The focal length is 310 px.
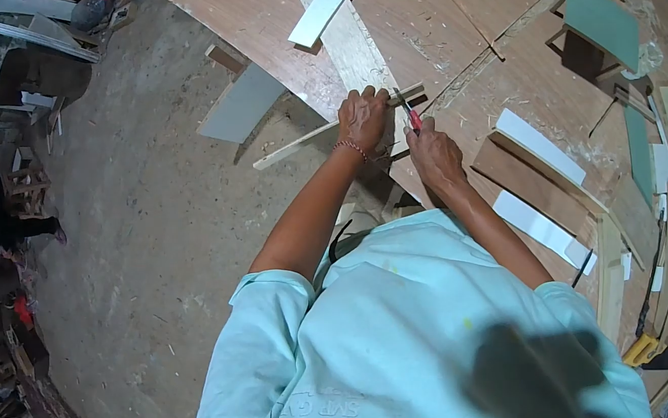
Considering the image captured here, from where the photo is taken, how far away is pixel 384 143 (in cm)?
50.6

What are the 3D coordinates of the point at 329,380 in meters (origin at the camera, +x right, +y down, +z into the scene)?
(-0.006, 0.117, 0.193)

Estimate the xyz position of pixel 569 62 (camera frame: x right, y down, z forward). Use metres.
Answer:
(0.449, -0.311, 0.439)

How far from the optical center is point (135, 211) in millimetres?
1607

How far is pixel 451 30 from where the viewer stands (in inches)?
18.95

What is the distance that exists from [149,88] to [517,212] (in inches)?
74.65

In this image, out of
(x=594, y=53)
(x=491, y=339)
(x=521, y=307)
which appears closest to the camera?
(x=491, y=339)

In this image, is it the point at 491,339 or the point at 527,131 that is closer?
the point at 491,339

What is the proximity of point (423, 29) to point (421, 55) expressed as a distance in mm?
57

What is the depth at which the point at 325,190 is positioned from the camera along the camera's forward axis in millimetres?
371

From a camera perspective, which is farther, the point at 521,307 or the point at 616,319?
the point at 616,319

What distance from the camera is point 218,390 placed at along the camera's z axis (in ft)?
0.613

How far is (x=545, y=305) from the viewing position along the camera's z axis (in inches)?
8.91

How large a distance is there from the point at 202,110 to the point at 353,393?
5.047 feet

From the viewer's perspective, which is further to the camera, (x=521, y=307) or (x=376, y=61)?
(x=376, y=61)

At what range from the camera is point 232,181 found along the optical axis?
1406mm

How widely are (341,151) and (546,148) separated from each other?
358 mm

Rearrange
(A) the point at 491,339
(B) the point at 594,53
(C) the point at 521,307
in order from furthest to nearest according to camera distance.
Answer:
1. (B) the point at 594,53
2. (C) the point at 521,307
3. (A) the point at 491,339

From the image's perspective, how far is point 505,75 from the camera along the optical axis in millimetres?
472

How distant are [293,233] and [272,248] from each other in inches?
1.06

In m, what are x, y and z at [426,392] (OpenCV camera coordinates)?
(0.058, 0.120, 0.172)

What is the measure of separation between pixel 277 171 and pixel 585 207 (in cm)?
116.9

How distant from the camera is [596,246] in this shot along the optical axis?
45.8 cm
